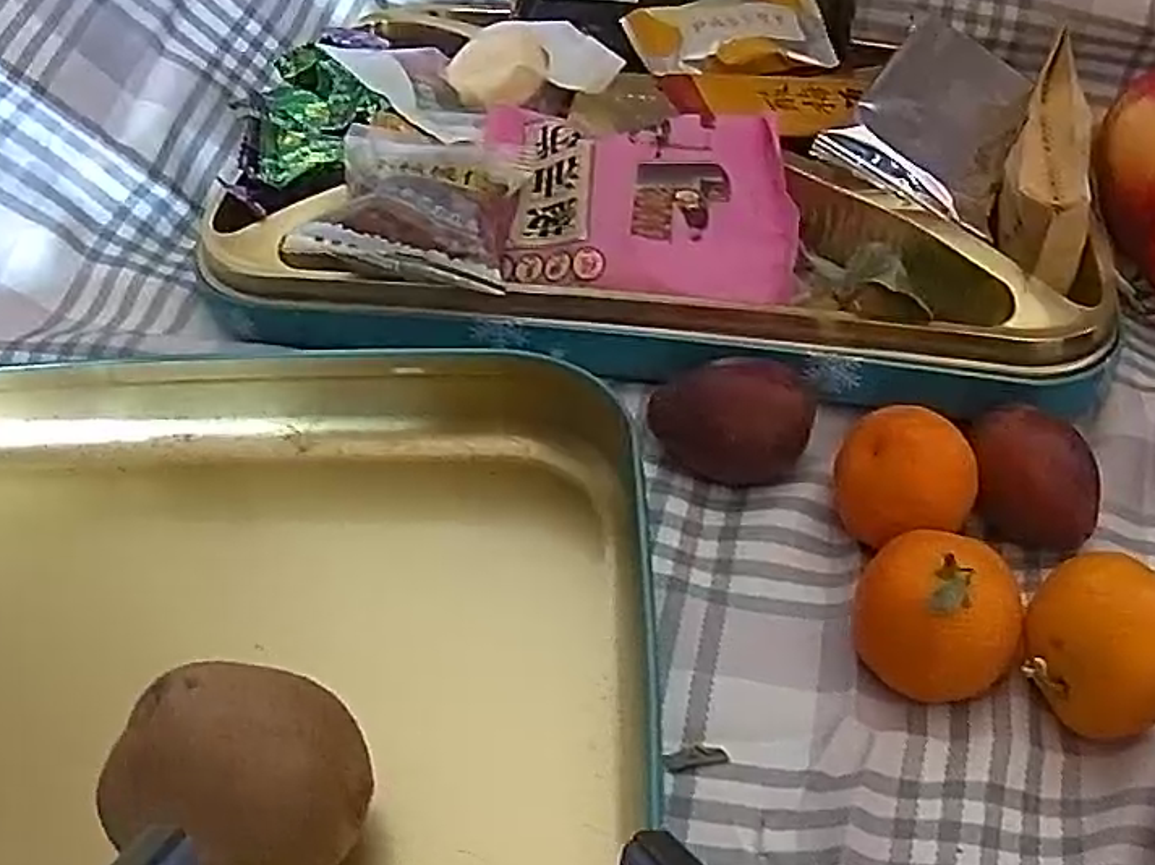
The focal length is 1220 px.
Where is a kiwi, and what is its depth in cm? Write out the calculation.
Position in the image: (235, 778)
Opposite edges: (129, 720), (364, 840)
Size in the image = √((364 - 129)² + (840 - 720)²) = 264 px
Real size ≈ 5.4 cm
Depth = focal length × real size / size in the image = 1220 × 5.4 / 264 = 25.0 cm
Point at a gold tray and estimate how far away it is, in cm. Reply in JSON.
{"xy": [62, 535], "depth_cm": 33.8}
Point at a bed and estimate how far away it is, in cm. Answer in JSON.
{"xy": [839, 843], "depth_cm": 25.0}
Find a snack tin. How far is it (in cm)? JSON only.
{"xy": [645, 340], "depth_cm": 34.0}
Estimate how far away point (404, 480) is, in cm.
33.7
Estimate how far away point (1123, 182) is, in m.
0.342
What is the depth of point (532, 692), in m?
0.288
